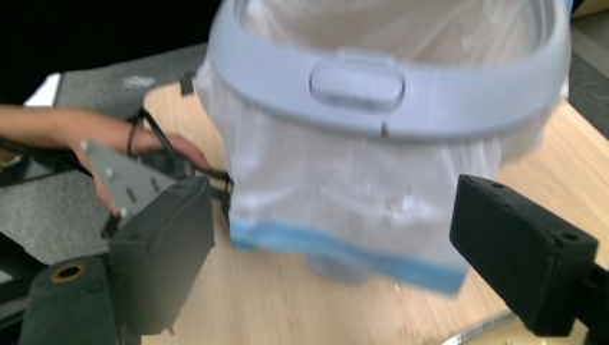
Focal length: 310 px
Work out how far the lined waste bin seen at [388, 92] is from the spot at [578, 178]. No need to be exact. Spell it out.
Thirty-nine centimetres.
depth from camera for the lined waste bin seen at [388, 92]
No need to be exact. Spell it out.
Thirteen centimetres.
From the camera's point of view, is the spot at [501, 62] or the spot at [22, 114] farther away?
The spot at [22, 114].
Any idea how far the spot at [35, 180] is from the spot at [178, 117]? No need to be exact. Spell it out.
One hundred twenty centimetres.
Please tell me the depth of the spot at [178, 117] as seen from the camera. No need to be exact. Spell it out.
Forty-eight centimetres.
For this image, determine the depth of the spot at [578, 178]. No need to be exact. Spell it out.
Thirty-eight centimetres.
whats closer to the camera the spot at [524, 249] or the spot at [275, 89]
The spot at [524, 249].
